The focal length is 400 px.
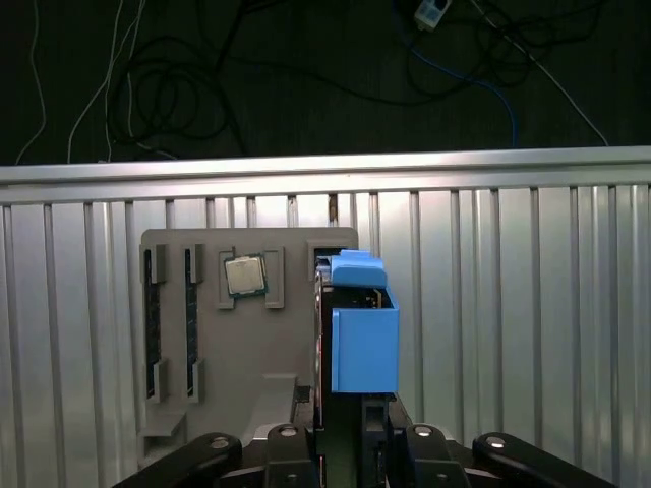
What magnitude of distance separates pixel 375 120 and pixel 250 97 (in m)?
0.39

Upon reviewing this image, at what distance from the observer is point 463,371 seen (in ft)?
1.31

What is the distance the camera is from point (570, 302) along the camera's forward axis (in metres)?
0.40

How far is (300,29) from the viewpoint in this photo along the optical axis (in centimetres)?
122.7

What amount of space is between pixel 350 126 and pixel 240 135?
33.9cm

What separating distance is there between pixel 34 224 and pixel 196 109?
94.0cm

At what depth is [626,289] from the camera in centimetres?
40.1

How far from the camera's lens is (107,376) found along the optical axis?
395mm

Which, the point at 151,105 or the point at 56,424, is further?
the point at 151,105

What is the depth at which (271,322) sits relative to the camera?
38.7 cm

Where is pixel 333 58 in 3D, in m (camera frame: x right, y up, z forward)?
(0.023, 0.588, 1.231)

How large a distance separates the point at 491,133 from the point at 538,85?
0.687ft

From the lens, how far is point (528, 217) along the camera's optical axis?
0.40m

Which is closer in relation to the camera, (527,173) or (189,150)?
(527,173)

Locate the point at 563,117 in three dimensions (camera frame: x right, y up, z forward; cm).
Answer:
(74.3, 41.3, 124.5)

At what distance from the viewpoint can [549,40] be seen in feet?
4.05

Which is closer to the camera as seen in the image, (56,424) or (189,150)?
(56,424)
